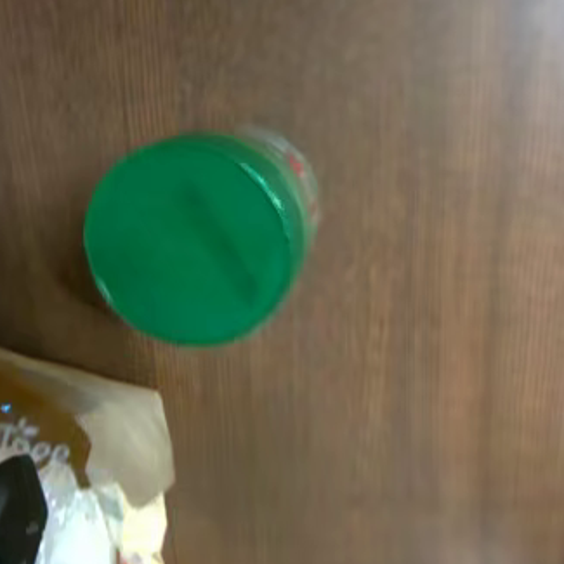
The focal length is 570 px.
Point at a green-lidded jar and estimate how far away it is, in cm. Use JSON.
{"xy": [200, 226], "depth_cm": 17.2}
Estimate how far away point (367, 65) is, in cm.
23.2
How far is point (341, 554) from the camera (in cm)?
31.3
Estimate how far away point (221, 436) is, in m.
0.293
